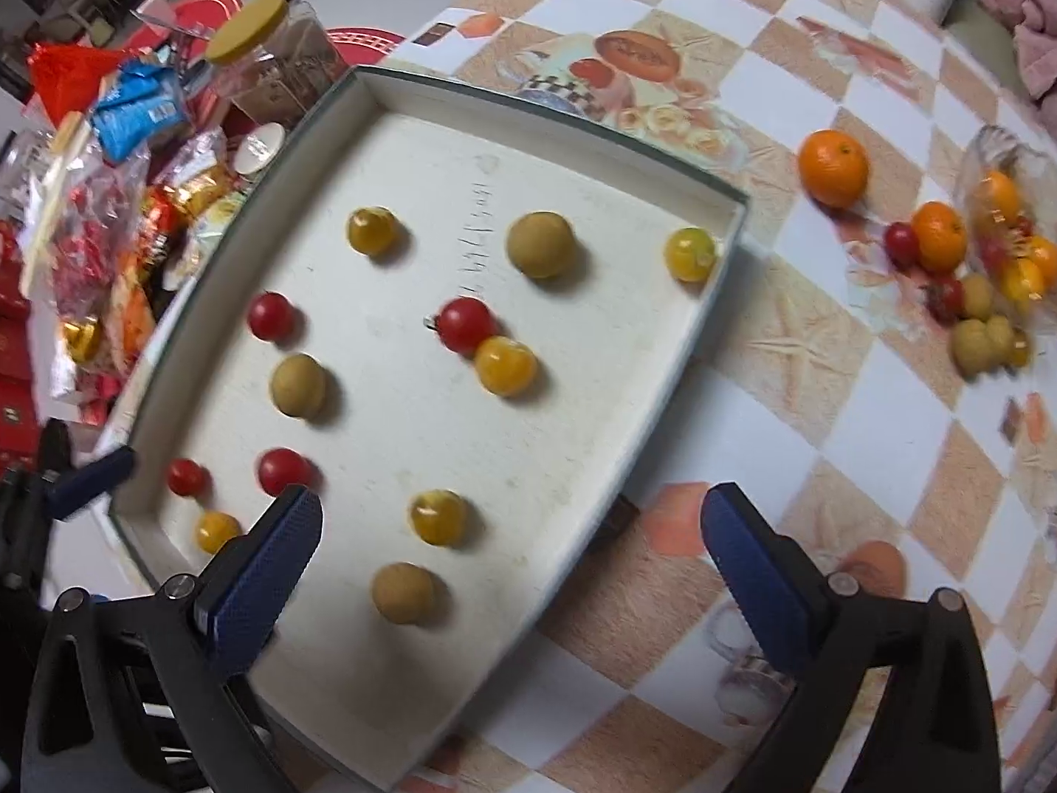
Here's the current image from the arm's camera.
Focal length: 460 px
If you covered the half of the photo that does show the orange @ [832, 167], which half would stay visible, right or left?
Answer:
left
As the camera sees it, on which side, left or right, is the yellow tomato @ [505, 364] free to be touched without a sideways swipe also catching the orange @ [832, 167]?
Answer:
left
